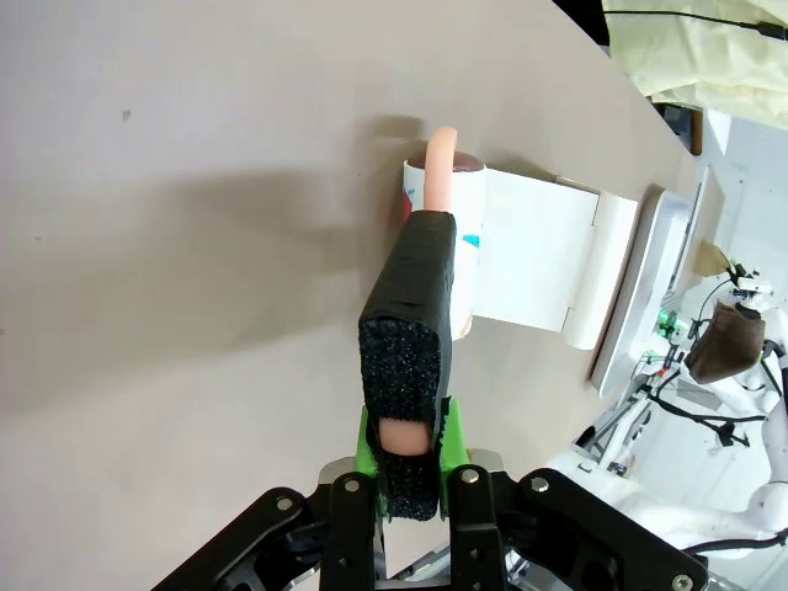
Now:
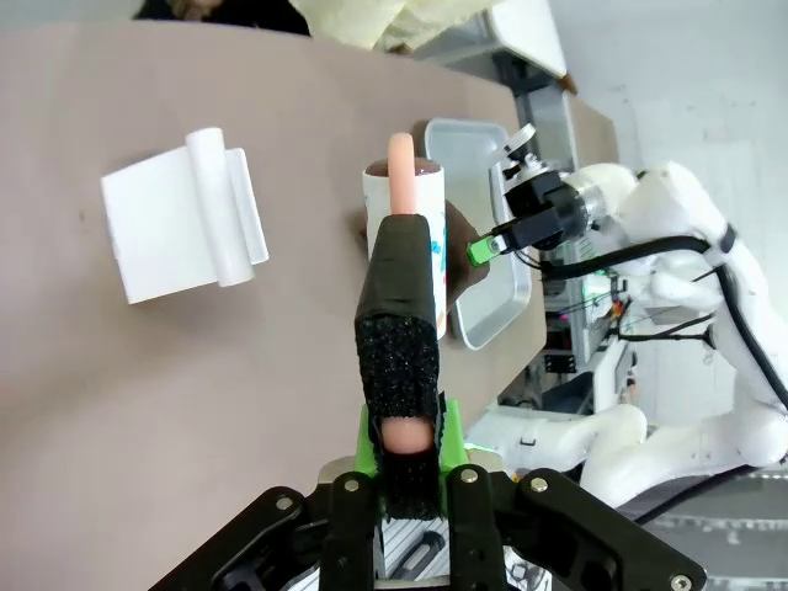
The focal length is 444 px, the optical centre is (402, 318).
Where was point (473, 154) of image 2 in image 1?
[663, 223]
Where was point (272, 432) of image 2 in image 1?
[469, 442]
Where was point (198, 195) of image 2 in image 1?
[595, 256]
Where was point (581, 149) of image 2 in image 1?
[699, 219]
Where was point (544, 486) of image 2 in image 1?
on the gripper
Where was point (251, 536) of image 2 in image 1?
on the gripper
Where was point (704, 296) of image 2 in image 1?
[743, 400]
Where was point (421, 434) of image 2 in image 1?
moved
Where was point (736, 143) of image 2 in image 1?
out of view
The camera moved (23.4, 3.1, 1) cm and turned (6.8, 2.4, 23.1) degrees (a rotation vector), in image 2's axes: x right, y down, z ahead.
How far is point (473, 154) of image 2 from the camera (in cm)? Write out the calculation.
Same point in image 1: (663, 223)
Lens distortion: too large to triangulate
Estimated depth ≈ 74.1 cm
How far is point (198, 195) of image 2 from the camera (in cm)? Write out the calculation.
Same point in image 1: (595, 256)
Lens distortion: too large to triangulate
Estimated depth ≈ 27.3 cm
